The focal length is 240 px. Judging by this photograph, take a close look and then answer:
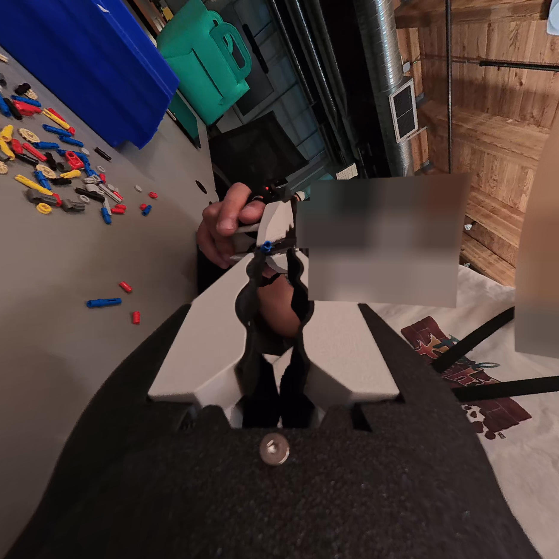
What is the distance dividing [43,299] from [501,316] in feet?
1.51

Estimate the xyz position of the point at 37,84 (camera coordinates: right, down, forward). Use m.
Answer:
(-0.255, -0.204, 0.254)

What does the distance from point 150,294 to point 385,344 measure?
21.9 cm

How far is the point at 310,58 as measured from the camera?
16.563 feet

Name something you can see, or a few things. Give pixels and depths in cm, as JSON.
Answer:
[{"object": "teal foam case", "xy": [205, 60], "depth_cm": 97.8}, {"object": "table", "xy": [84, 352], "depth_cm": 15.2}, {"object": "small blue pin", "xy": [266, 246], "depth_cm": 14.7}, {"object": "blue bin", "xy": [84, 63], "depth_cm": 25.5}]

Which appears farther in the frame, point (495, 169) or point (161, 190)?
point (495, 169)

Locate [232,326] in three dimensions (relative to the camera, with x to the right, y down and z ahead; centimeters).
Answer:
(-1.7, 1.7, 8.4)

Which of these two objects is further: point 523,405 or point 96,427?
point 523,405

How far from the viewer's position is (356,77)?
447.6 cm

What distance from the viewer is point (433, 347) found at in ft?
1.09

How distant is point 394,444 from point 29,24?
0.42 m

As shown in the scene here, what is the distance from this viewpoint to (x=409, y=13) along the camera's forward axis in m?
2.87

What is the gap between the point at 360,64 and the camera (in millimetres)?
4195

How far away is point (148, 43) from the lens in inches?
15.47

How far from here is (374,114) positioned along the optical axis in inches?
185.05

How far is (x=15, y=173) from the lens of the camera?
17.8 cm

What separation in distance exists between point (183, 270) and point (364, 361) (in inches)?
10.76

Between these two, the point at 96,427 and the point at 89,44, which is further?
the point at 89,44
